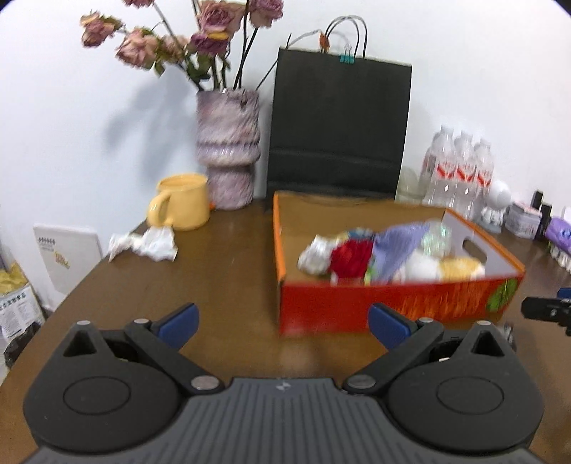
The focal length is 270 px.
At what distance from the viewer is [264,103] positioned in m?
0.521

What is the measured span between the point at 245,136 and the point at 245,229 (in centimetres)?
17.4

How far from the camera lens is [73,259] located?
2.520 ft

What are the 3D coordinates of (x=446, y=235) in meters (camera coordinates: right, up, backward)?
(0.241, 0.005, -0.343)

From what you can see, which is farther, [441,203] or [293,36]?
[441,203]

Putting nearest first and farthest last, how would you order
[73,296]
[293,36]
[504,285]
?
[504,285] → [73,296] → [293,36]

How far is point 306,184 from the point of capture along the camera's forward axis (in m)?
0.498

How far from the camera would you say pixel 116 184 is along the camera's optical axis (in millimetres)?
637

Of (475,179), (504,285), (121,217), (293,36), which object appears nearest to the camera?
(504,285)

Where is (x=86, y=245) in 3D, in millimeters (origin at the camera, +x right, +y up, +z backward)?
(-680, -19, -734)

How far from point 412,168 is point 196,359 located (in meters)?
0.598

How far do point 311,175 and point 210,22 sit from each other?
32.7cm

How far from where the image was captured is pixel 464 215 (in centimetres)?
57.5

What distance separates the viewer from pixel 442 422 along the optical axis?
39 mm

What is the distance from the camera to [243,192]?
1.758 feet

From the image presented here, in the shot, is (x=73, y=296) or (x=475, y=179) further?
(x=475, y=179)

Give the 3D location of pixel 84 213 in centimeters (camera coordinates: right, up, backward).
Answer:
(-65.1, 8.3, -68.6)

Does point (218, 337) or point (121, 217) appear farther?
point (121, 217)

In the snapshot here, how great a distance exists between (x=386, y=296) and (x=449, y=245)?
20.5cm

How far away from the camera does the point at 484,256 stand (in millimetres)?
328

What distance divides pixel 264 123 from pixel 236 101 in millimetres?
120

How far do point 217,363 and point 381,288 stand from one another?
0.530ft

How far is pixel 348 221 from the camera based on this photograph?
437 millimetres
